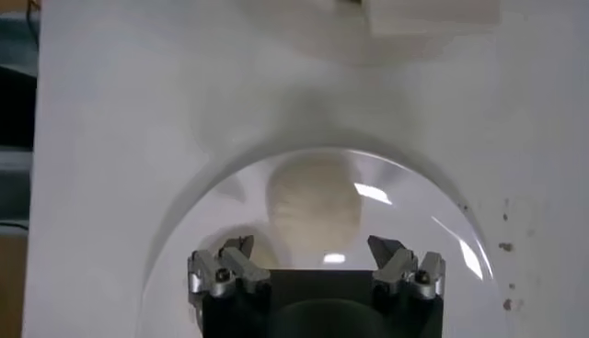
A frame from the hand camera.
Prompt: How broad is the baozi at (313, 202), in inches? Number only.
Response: 3.3

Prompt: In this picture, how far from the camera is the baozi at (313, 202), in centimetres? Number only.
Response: 27.1

